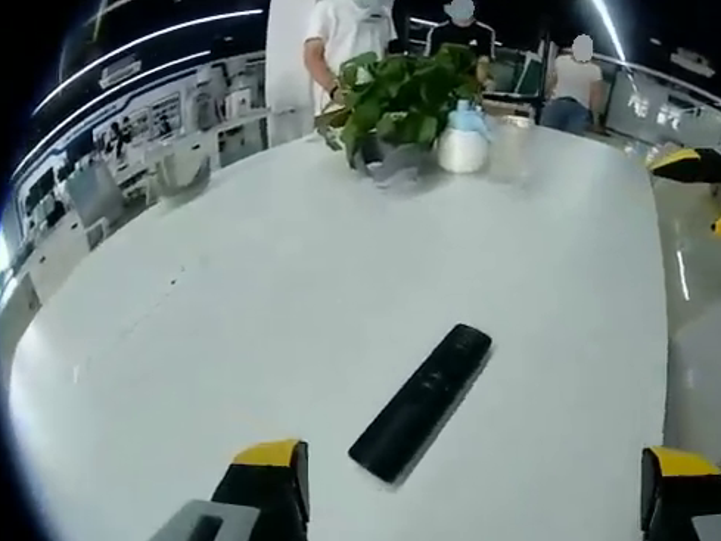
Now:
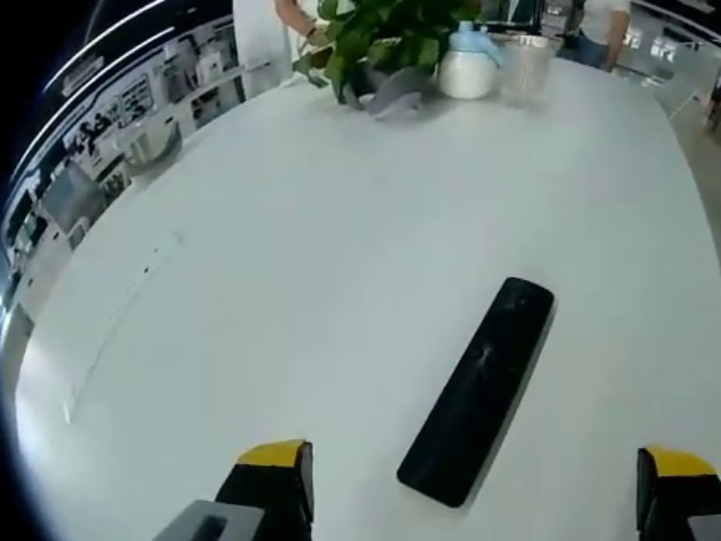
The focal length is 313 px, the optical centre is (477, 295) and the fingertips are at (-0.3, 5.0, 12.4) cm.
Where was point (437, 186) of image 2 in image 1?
[419, 249]
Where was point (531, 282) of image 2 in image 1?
[475, 328]
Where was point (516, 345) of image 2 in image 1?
[455, 373]
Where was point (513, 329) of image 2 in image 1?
[455, 362]
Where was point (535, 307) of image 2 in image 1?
[475, 347]
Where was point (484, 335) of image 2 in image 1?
[431, 363]
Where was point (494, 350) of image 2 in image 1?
[437, 375]
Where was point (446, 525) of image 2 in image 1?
[381, 497]
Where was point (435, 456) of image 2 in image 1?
[384, 442]
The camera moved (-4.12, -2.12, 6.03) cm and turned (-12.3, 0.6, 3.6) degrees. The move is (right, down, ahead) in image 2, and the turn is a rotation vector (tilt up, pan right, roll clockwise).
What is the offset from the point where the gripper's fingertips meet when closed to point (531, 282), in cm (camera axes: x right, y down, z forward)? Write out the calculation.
In image 1: (475, 328)
Lens distortion: small
Without the rotation = (475, 328) rotated by (12.3, -0.6, -3.6) degrees = (472, 261)
Parallax in x = 472 - 531 = -59 px
Pixels from centre = 472 - 477 = -5 px
Depth = (focal length * move right - pixels from centre * move ahead) / parallax = (313 * (-4.12) - (-5) * 6.03) / (-59) = (-1289.56 - (-30.15)) / (-59) = -1259.41 / (-59) = 21.3 cm
Right of the camera = (x - centre x) * depth / focal length = (531 - 477) * 21.3 / 313 = 3.7 cm
Down from the camera = (y - centre y) * depth / focal length = (282 - 295) * 21.3 / 313 = -0.9 cm
Offset = (right, down, depth) - fingertips = (3.7, -0.9, 21.3) - (-0.3, 5.0, 12.4) = (4.0, -5.9, 8.9) cm
Would the fingertips close on that exact spot? no
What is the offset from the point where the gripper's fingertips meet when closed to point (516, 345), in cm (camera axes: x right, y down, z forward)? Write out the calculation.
In image 1: (455, 373)
Lens distortion: small
Without the rotation = (455, 373) rotated by (12.3, -0.6, -3.6) degrees = (455, 306)
Parallax in x = 455 - 516 = -61 px
Pixels from centre = 455 - 477 = -22 px
Depth = (focal length * move right - pixels from centre * move ahead) / parallax = (313 * (-4.12) - (-22) * 6.03) / (-61) = (-1289.56 - (-132.66)) / (-61) = -1156.9 / (-61) = 19.0 cm
Right of the camera = (x - centre x) * depth / focal length = (516 - 477) * 19.0 / 313 = 2.4 cm
Down from the camera = (y - centre y) * depth / focal length = (345 - 295) * 19.0 / 313 = 3.0 cm
Offset = (right, down, depth) - fingertips = (2.4, 3.0, 19.0) - (-0.3, 5.0, 12.4) = (2.7, -2.0, 6.6) cm
Would the fingertips close on that exact spot? no
